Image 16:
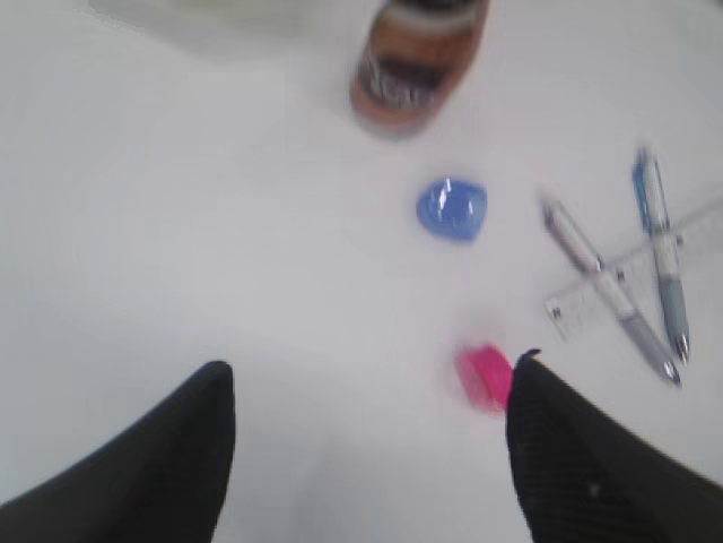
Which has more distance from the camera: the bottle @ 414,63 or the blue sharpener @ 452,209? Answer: the blue sharpener
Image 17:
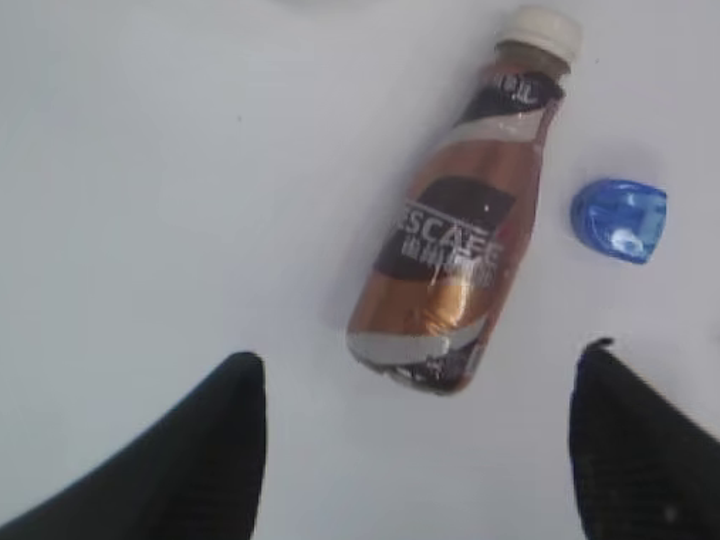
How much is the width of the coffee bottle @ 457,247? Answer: about 2.1 in
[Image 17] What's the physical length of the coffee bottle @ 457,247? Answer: about 6.3 in
